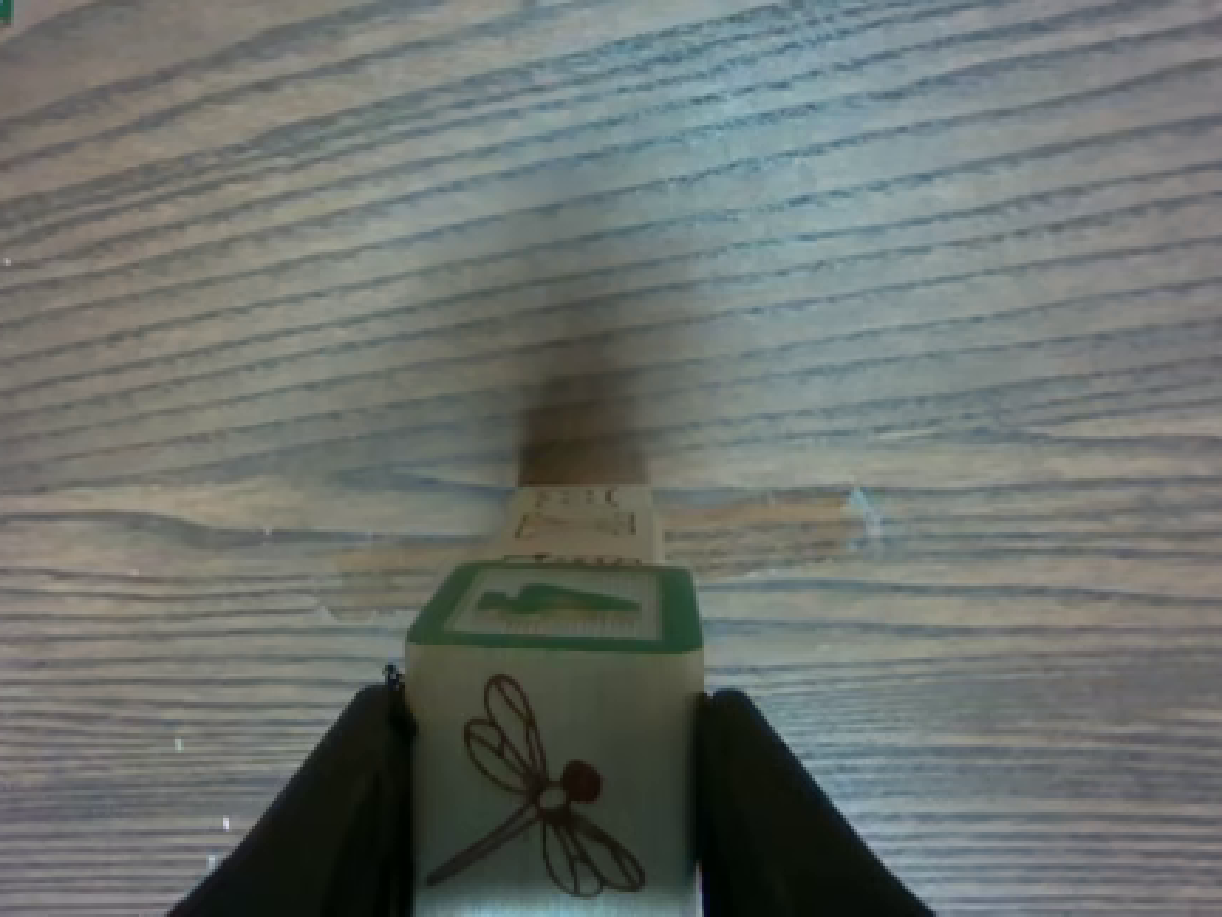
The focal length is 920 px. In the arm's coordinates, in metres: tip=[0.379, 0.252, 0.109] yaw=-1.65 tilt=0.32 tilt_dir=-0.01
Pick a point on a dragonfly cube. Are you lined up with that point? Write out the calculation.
Dragonfly cube: pixel (555, 643)
Where the gripper would land: (581, 741)
Error right in the image ≈ -0.002 m
Error up in the image ≈ 0.014 m
Image right, in the arm's axes = (cos(yaw), sin(yaw)) = (cos(-1.65), sin(-1.65)) = (-0.079, -0.997)
Image up, in the arm's axes = (-sin(yaw), cos(yaw)) = (0.997, -0.079)
Move = error right × image right + error up × image up = -0.002 × (-0.079, -0.997) + 0.014 × (0.997, -0.079) = (0.014, 0.001) m
New position = tip + move = (0.379, 0.252) + (0.014, 0.001) = (0.393, 0.253) m
Length of the move = √(0.014² + 0.001²) = 0.014 m
Lined up (within 0.02 m)? 0.014 < 0.02, so yes
